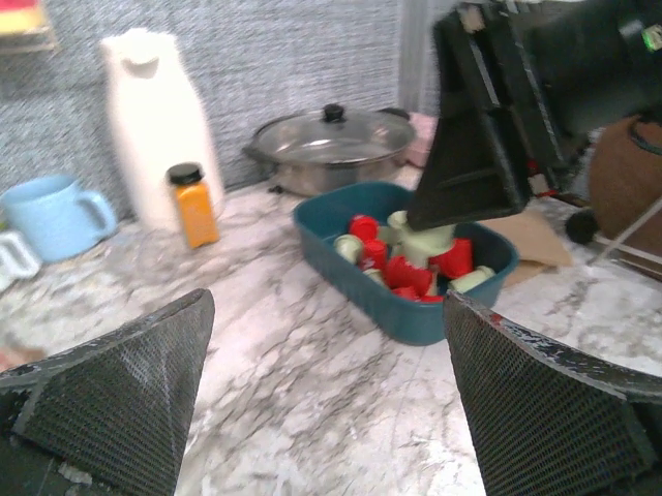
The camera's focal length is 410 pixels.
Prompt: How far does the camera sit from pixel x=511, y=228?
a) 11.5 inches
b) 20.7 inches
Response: b) 20.7 inches

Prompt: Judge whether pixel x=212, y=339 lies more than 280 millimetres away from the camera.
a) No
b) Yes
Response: b) Yes

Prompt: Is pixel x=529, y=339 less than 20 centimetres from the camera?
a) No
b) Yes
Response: b) Yes

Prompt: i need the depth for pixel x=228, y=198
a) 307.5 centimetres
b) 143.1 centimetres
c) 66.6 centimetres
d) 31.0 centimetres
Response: c) 66.6 centimetres

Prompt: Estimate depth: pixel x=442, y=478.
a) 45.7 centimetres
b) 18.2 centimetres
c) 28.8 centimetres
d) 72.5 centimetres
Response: c) 28.8 centimetres

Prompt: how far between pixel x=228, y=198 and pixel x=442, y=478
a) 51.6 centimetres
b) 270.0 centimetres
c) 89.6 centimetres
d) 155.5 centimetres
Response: a) 51.6 centimetres

